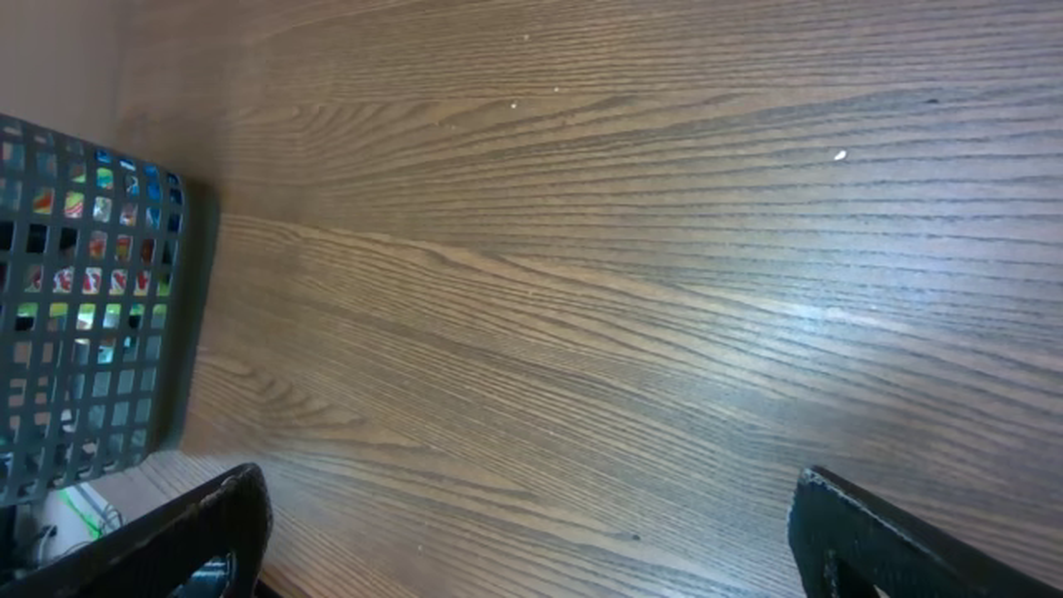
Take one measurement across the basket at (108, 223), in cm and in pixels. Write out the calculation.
Actual span ~ 35.5 cm
Opposite edges: (108, 150), (108, 472)
Apparent span = 472 - 150 = 322 px
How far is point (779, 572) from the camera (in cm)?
29.7
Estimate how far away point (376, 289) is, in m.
0.484
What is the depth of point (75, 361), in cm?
54.6
